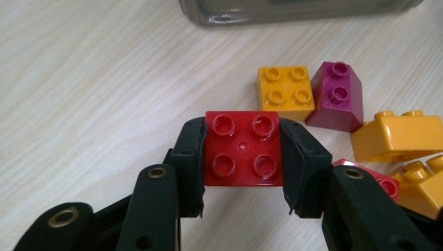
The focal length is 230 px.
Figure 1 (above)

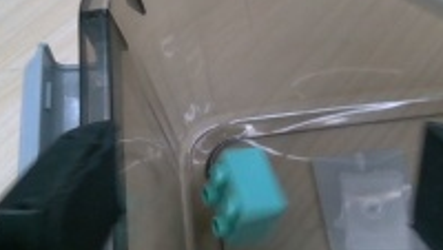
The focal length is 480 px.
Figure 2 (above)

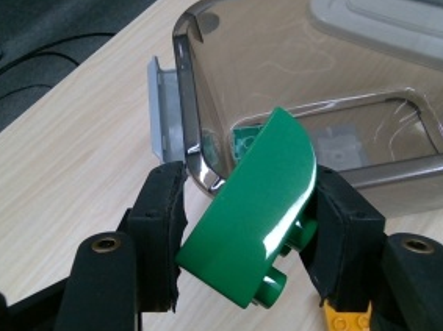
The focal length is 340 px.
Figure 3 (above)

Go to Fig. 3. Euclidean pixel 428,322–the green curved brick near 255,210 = 4.5 centimetres
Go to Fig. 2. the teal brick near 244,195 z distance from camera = 22.0 centimetres
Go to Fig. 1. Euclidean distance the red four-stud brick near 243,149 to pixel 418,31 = 18.9 centimetres
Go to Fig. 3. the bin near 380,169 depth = 16.5 centimetres
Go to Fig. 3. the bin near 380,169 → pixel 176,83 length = 14.5 centimetres
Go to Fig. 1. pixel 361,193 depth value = 6.1 centimetres
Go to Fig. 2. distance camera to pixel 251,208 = 21.8 centimetres
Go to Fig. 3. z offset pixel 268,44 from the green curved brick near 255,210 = 19.0 centimetres
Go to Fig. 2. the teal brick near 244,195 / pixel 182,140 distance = 6.5 centimetres
